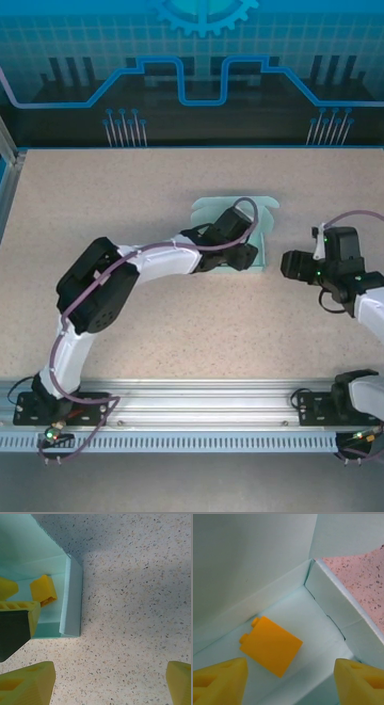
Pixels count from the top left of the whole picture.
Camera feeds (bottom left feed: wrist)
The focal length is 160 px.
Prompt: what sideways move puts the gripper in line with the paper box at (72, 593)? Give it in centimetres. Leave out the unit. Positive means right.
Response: -4.7

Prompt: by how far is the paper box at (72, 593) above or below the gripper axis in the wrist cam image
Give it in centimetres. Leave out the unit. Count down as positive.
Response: -0.6

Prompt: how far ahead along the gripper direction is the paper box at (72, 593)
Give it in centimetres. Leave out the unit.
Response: 11.4

